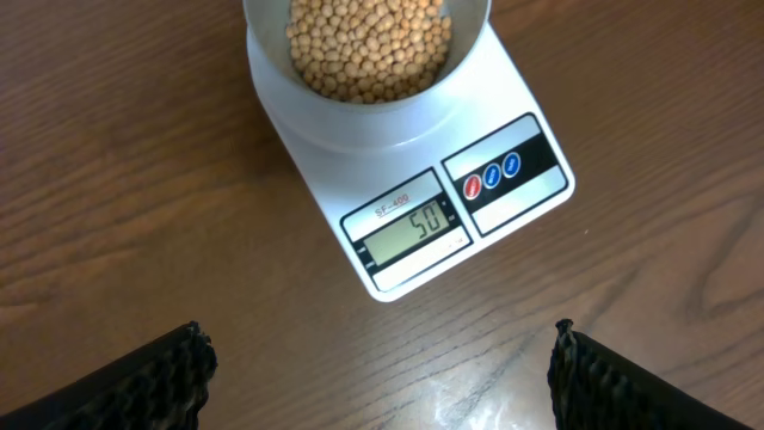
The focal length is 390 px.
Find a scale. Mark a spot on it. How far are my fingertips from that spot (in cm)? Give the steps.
Where the fingertips would meet: pixel (381, 352), depth ≈ 9.5 cm
Scale: pixel (436, 169), depth ≈ 24.3 cm
Forward = object depth - fingertip depth = 24.3 - 9.5 = 14.8 cm
Right of the fingertips ≈ 3.3 cm
Down from the fingertips ≈ -6.3 cm
Total distance = √(forward² + right² + down²) = √(14.8² + 3.3² + (-6.3)²) = 16.4 cm
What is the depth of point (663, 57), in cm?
27.2
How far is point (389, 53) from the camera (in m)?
0.217
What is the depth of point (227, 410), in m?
0.253
